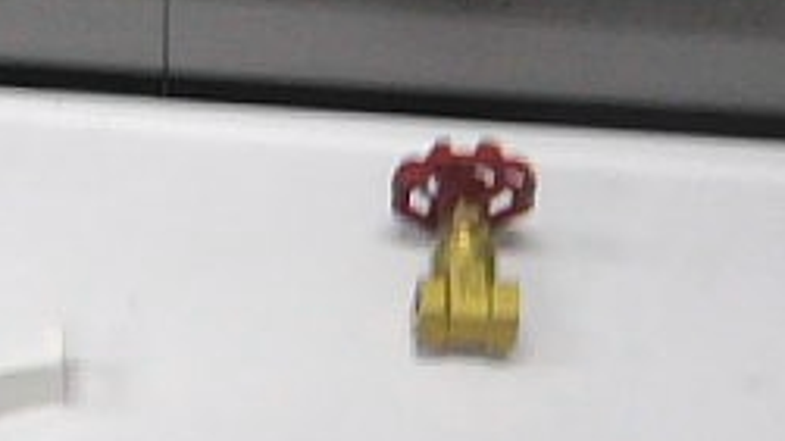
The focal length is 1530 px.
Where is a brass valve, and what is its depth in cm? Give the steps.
Location: (451, 192)
Endpoints: (464, 154), (464, 348)
Apparent span = 348 − 154 = 194 px
Physical span ≈ 7.1 cm
Distance from the camera = focal length × physical span / apparent span = 1530 × 7.1 / 194 = 56.0 cm
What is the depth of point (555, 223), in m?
0.577
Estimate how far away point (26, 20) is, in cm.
59.9
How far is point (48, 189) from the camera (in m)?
0.578
